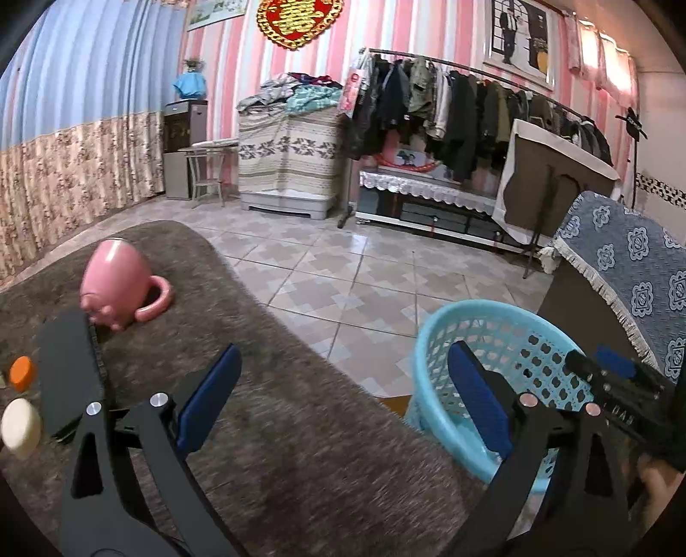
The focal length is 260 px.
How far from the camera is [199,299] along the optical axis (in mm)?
237

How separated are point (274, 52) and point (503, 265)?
259.6 cm

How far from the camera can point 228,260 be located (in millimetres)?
1298

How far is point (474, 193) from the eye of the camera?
167.8 centimetres

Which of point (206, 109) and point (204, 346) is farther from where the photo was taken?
point (206, 109)

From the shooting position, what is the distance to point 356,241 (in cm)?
166.7

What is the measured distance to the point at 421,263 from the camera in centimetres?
149.4

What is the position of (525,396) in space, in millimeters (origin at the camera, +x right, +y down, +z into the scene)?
(59, 40, 63)

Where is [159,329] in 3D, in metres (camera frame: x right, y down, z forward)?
(-0.165, 0.051, 0.193)

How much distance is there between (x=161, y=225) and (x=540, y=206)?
1915 millimetres

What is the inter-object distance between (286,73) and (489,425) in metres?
2.378

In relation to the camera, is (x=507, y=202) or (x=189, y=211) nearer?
(x=507, y=202)

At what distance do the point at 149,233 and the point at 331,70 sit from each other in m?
2.145

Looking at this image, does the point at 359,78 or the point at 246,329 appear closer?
the point at 246,329

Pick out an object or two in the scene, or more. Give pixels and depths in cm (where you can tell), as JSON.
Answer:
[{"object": "brown fuzzy table cover", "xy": [279, 428], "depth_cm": 14.3}, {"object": "clothes rack", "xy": [471, 99], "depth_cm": 127.1}, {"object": "covered chest", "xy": [287, 150], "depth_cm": 168.8}, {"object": "pink pig-shaped mug", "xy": [117, 282], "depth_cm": 17.6}, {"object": "orange cap", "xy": [21, 372]}]

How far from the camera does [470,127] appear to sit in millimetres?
1336

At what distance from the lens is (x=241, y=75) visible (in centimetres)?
182.8

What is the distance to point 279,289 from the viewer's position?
1130 mm
